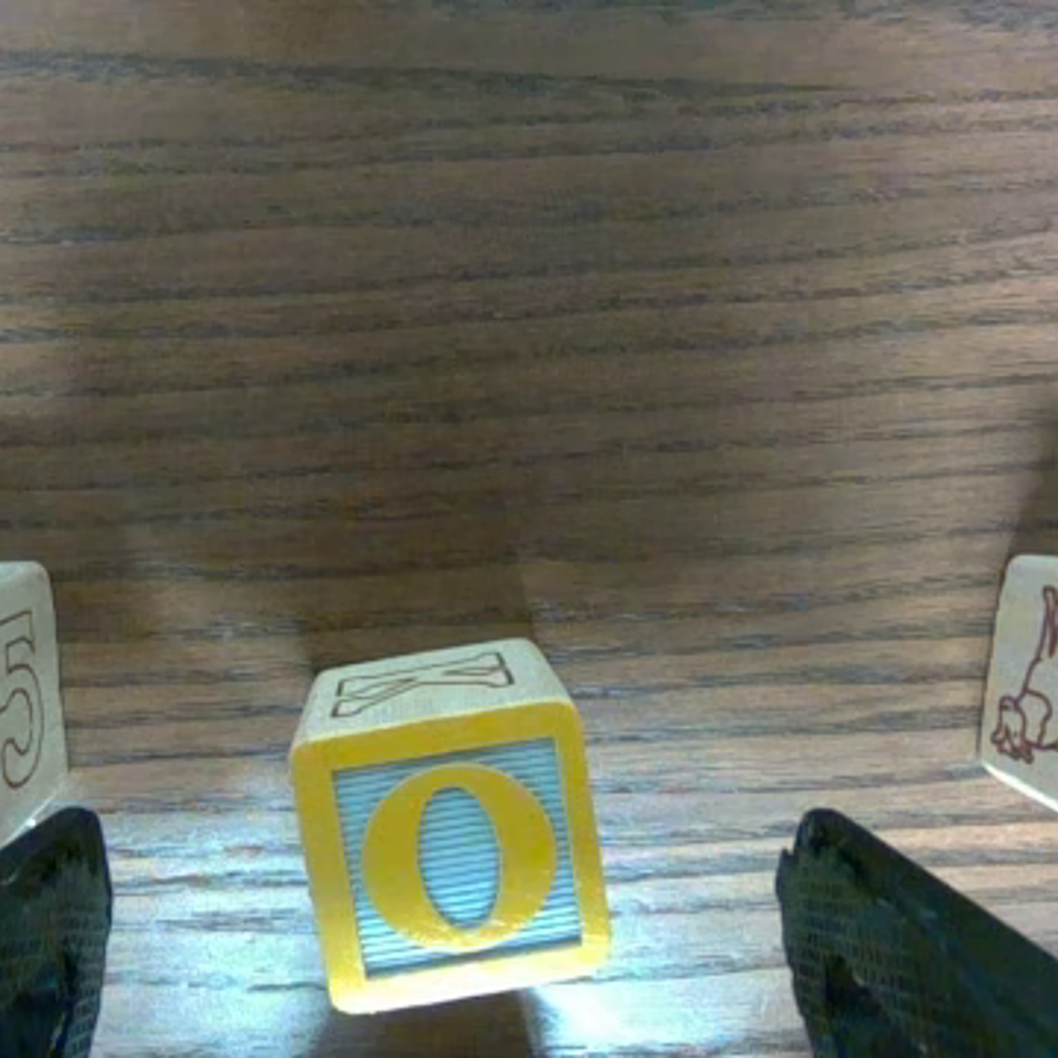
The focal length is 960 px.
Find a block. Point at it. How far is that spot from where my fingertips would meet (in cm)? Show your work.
Where the fingertips would meet: pixel (430, 868), depth ≈ 9.5 cm
Block: pixel (436, 759), depth ≈ 9.4 cm
Ahead = object depth − fingertip depth = 9.4 − 9.5 = -0.1 cm
Right of the fingertips ≈ 0.1 cm
Down from the fingertips ≈ -1.1 cm
Distance = √(ahead² + right² + down²) = √((-0.1)² + 0.1² + (-1.1)²) = 1.1 cm
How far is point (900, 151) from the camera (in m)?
0.12
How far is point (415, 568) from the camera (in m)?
0.12
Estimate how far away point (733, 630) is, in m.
0.12
